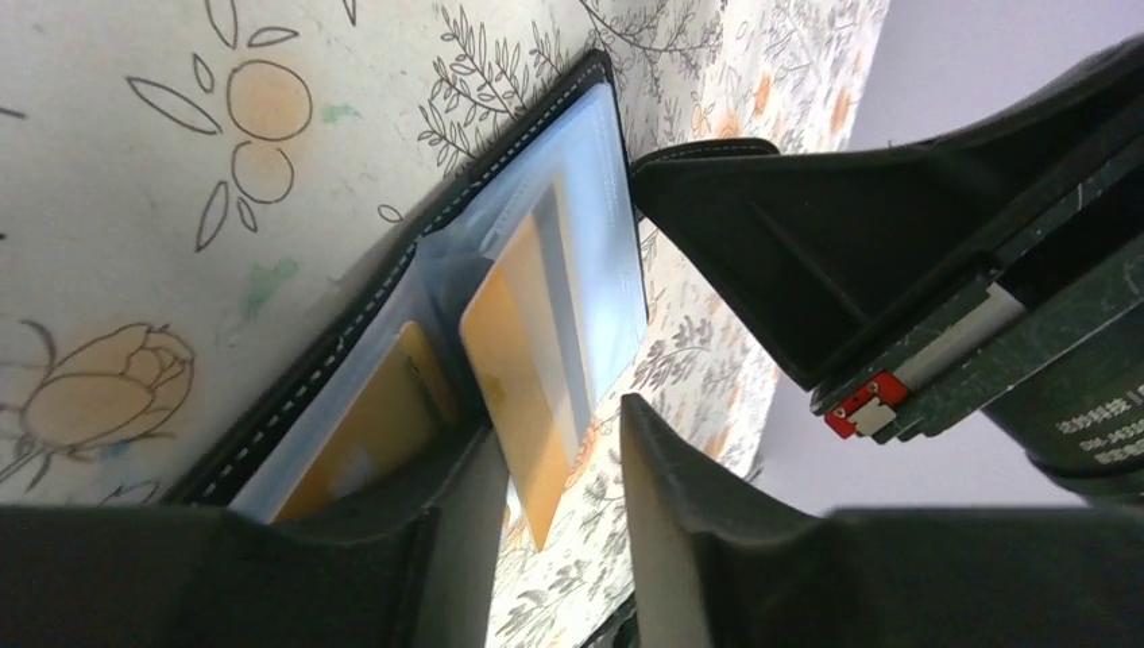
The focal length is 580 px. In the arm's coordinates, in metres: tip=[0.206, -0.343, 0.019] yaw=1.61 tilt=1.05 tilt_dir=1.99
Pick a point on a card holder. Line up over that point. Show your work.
Card holder: pixel (601, 270)
Where the gripper would land: (552, 397)
Error right in the picture ≈ 0.032 m
Error up in the picture ≈ 0.023 m
Picture right, in the arm's axes = (cos(yaw), sin(yaw)) = (cos(1.61), sin(1.61)) = (-0.039, 0.999)
Picture up, in the arm's axes = (-sin(yaw), cos(yaw)) = (-0.999, -0.039)
Move = error right · picture right + error up · picture up = 0.032 · (-0.039, 0.999) + 0.023 · (-0.999, -0.039) = (-0.024, 0.031) m
Goal = tip + move = (0.206, -0.343) + (-0.024, 0.031) = (0.182, -0.312) m
Length of the move = √((-0.024)² + 0.031²) = 0.039 m
Lined up already (within 0.02 m)? 0.039 ≥ 0.02, so no
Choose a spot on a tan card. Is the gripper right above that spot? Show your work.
Tan card: pixel (526, 385)
Where the gripper would land: (552, 397)
Error right in the picture ≈ -0.011 m
Error up in the picture ≈ 0.011 m
Picture right, in the arm's axes = (cos(yaw), sin(yaw)) = (cos(1.61), sin(1.61)) = (-0.039, 0.999)
Picture up, in the arm's axes = (-sin(yaw), cos(yaw)) = (-0.999, -0.039)
Move = error right · picture right + error up · picture up = -0.011 · (-0.039, 0.999) + 0.011 · (-0.999, -0.039) = (-0.011, -0.011) m
Goal = tip + move = (0.206, -0.343) + (-0.011, -0.011) = (0.195, -0.354) m
Length of the move = √((-0.011)² + (-0.011)²) = 0.016 m
Lined up (within 0.02 m)? 0.016 < 0.02, so yes
